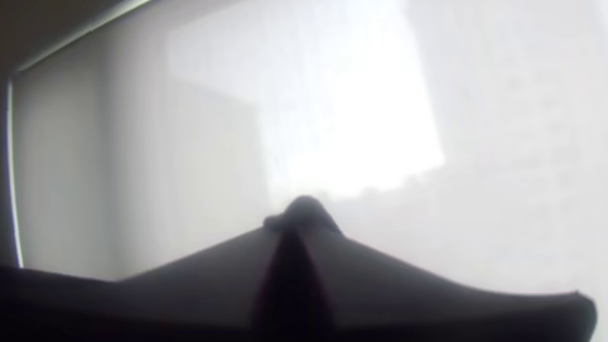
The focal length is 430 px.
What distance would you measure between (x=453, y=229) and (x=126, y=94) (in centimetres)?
78.8

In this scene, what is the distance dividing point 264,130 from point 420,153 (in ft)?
1.005

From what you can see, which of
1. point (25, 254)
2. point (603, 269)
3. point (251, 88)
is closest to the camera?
point (603, 269)

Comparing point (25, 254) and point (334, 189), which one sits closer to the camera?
point (334, 189)

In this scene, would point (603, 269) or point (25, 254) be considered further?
point (25, 254)

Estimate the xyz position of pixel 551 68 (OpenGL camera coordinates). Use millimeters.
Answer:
(440, 168, -661)

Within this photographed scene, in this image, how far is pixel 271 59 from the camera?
0.843 m

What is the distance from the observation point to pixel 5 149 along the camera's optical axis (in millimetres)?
1148

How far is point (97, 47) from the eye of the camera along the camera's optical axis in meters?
1.014

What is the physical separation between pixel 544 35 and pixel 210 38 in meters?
0.680

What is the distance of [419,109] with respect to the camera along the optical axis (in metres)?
0.748

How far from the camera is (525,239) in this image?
682 millimetres

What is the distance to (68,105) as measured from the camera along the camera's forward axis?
3.452ft

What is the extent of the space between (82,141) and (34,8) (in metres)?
0.505

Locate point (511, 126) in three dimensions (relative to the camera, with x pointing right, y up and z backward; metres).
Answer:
(0.361, 0.069, -0.691)

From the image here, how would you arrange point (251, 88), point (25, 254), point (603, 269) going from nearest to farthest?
point (603, 269), point (251, 88), point (25, 254)

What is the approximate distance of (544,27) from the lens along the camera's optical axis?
662 millimetres

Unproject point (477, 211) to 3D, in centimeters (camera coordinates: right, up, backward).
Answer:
(30.2, -7.6, -71.4)

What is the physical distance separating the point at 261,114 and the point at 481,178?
43.6 centimetres

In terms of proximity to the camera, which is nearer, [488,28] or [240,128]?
[488,28]

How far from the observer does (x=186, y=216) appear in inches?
36.09

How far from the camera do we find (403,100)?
2.485ft

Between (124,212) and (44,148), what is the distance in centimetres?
36.7
